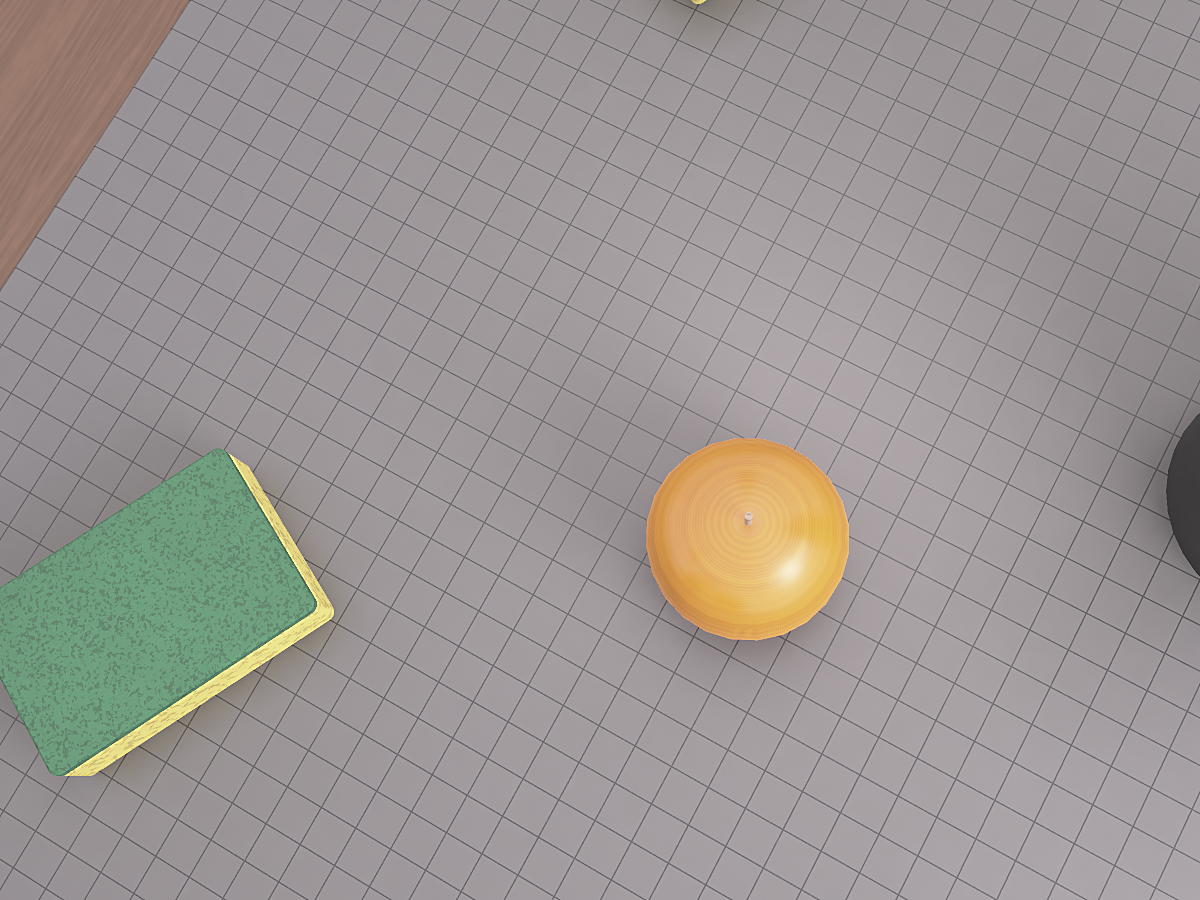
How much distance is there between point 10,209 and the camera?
1.383 m

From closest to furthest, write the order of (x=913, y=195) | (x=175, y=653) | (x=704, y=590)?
(x=704, y=590) → (x=175, y=653) → (x=913, y=195)

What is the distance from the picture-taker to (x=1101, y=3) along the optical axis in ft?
1.778

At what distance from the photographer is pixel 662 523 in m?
0.459

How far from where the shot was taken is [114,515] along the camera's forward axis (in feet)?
1.638

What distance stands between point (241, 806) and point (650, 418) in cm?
20.2

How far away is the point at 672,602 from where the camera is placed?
46.7cm

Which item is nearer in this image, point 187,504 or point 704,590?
point 704,590

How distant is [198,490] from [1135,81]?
1.245ft

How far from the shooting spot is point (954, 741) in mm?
485

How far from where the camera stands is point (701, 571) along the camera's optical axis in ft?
1.471

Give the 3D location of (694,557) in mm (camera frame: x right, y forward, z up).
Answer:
(30, 449, -34)

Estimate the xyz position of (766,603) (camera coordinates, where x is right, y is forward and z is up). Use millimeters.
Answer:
(53, 448, -49)

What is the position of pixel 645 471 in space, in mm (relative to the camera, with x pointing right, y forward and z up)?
(17, 516, -8)

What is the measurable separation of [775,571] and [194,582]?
7.97 inches

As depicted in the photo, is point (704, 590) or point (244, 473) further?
point (244, 473)

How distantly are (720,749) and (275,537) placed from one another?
0.565 ft

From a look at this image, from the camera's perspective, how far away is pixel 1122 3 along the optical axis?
1.776ft

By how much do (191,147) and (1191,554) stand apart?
0.406 metres

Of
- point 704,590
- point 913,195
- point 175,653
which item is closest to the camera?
point 704,590

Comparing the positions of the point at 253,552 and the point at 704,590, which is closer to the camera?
the point at 704,590

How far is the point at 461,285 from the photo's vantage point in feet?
1.767

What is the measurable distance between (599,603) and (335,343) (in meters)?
0.143
